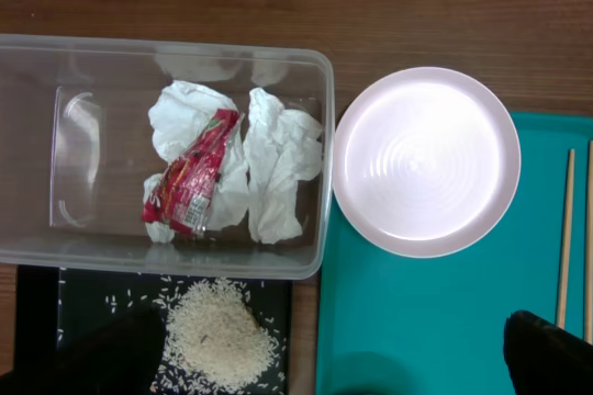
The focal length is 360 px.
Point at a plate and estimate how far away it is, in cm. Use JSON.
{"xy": [426, 171], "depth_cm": 37.2}
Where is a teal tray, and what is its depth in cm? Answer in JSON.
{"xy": [416, 312], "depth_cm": 38.0}
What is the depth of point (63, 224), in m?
0.388
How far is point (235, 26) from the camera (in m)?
0.386
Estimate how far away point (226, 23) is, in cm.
38.6
